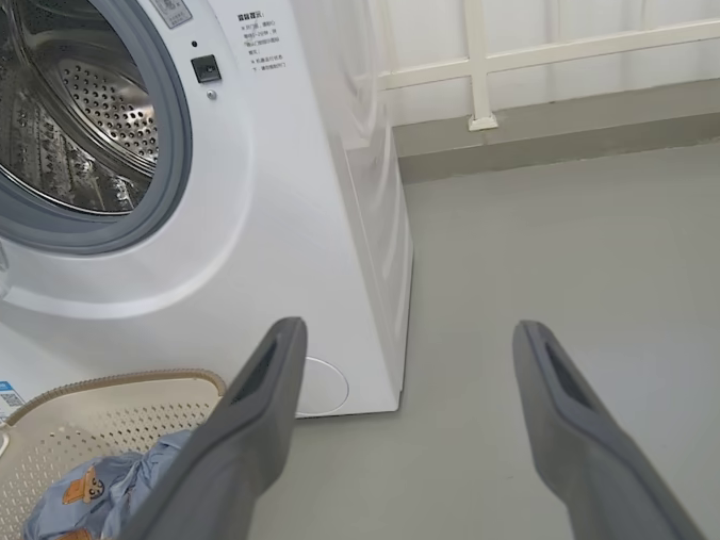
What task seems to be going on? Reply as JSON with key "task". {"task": "doing laundry"}
Work out how far pixel x=104, y=447 is from the basket at x=74, y=420. Tell me briefly. Close to 0.052 m.
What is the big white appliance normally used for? Washing clothes
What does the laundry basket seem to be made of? Beige plastic
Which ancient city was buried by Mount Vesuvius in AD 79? Pompeii
